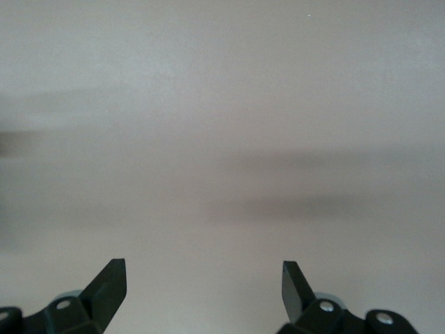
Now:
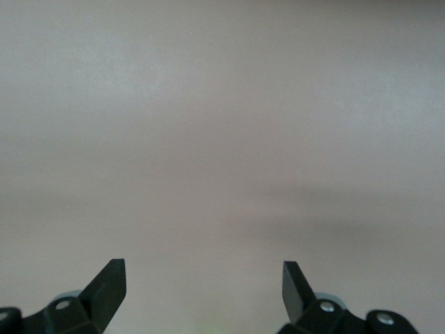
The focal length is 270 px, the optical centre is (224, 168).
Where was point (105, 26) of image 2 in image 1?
[194, 24]
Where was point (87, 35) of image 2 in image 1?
[173, 39]
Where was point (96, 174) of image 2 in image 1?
[200, 214]
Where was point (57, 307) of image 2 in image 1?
on the gripper
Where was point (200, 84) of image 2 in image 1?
[327, 82]
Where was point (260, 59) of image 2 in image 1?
[409, 35]
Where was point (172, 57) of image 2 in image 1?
[287, 51]
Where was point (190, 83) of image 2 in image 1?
[314, 82]
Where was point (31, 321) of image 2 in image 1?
on the gripper
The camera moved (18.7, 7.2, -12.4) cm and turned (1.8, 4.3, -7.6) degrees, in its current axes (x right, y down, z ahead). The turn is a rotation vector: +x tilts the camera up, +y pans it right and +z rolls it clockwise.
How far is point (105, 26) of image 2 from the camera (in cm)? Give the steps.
In image 1: (194, 24)
Lens distortion: small
Corrected for the turn = (194, 24) rotated by (-1.8, -4.3, 7.6) degrees = (193, 30)
Parallax in x = 193 - 105 = 88 px
Pixels from centre = 193 - 224 = -31 px
Depth = (focal length * move right - pixels from centre * move ahead) / parallax = (270 * 18.7 - (-31) * (-12.4)) / 88 = (5049 - 384.4) / 88 = 4664.6 / 88 = 53.0 cm
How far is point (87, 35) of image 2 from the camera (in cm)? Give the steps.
In image 1: (173, 39)
Lens distortion: small
Corrected for the turn = (173, 39) rotated by (-1.8, -4.3, 7.6) degrees = (170, 41)
Parallax in x = 170 - 87 = 83 px
Pixels from centre = 170 - 224 = -54 px
Depth = (focal length * move right - pixels from centre * move ahead) / parallax = (270 * 18.7 - (-54) * (-12.4)) / 83 = (5049 - 669.6) / 83 = 4379.4 / 83 = 52.8 cm
